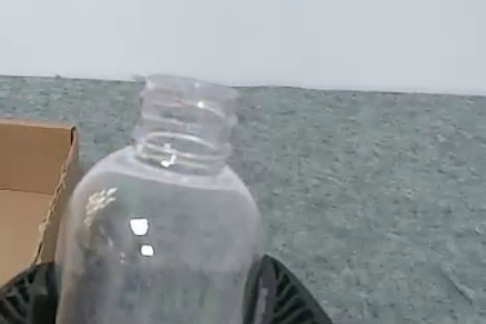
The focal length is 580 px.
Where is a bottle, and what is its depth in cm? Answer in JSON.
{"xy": [160, 230], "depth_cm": 12.3}
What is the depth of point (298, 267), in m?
0.336
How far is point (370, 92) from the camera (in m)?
0.503
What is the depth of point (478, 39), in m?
0.472
